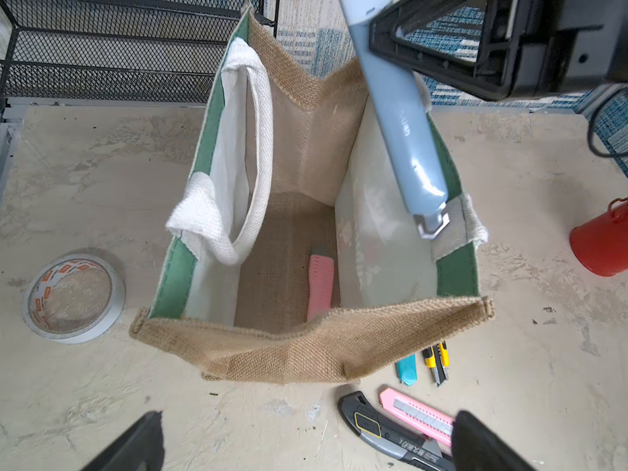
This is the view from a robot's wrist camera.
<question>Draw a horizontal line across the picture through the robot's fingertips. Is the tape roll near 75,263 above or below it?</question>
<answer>above</answer>
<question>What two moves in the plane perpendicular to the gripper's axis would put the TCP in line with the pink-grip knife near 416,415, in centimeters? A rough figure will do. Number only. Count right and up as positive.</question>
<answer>13, -23</answer>
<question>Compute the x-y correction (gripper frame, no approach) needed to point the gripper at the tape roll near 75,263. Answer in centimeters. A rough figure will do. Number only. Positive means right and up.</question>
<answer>-27, -7</answer>
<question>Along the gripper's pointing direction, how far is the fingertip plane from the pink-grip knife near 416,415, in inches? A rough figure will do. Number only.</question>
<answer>7</answer>
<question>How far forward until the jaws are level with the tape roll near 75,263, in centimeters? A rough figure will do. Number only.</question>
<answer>24</answer>
